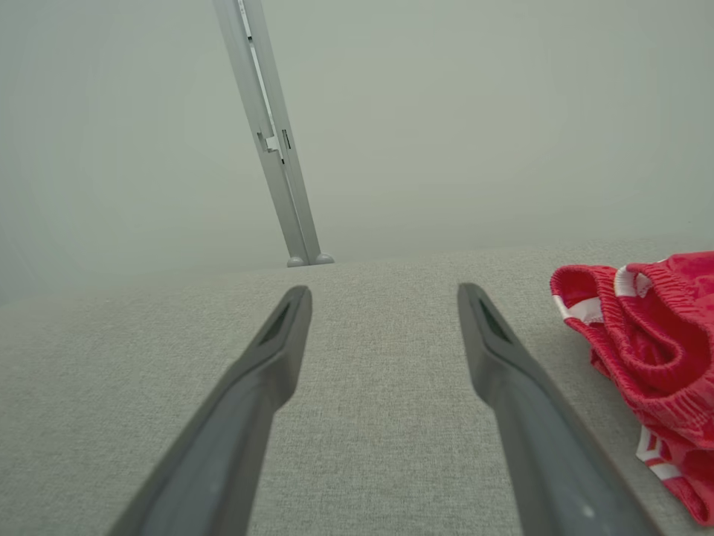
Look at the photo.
From the camera's point of view, which is nearer: the surface at (143,468) or the surface at (381,231)? The surface at (143,468) is nearer the lens.
From the camera's point of view, which is nearer: the surface at (373,180) or the surface at (448,45)? The surface at (448,45) is nearer the lens.
From the camera's point of view, which is nearer: the surface at (688,318) or the surface at (462,445)? The surface at (688,318) is nearer the lens.
What's the camera's distance to the surface at (580,145)? About 616 mm.
